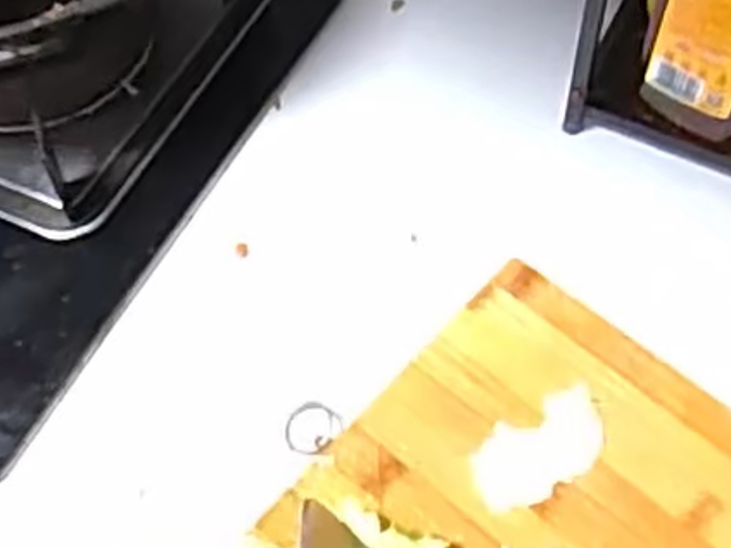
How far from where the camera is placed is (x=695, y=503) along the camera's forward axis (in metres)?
0.524

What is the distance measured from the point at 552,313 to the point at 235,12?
0.971 feet

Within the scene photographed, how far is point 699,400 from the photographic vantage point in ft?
1.810

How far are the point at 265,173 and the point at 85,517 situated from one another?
0.218 metres

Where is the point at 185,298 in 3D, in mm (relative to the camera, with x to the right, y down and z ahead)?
(-98, 13, 611)

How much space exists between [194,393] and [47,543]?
0.101m

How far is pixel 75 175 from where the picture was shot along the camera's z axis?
63.7 centimetres

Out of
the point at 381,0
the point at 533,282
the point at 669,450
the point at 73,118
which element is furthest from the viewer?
the point at 381,0

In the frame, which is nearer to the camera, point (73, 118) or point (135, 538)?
point (135, 538)

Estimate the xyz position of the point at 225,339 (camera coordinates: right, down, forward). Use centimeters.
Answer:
(-7.5, 3.5, 60.2)

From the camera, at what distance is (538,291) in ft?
1.926

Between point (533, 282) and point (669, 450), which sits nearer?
point (669, 450)

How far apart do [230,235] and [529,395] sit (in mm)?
195

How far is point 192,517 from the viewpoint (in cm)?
54.8

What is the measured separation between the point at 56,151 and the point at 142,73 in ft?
0.240

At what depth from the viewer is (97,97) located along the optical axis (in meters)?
0.661

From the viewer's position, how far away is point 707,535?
0.519 m

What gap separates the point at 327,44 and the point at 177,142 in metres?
0.121

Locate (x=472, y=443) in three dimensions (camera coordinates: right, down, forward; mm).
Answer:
(54, 84, 544)

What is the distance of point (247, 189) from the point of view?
645 mm

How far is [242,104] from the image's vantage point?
680 mm

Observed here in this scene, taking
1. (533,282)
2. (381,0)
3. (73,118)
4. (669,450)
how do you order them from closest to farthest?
1. (669,450)
2. (533,282)
3. (73,118)
4. (381,0)

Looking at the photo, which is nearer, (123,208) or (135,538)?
(135,538)
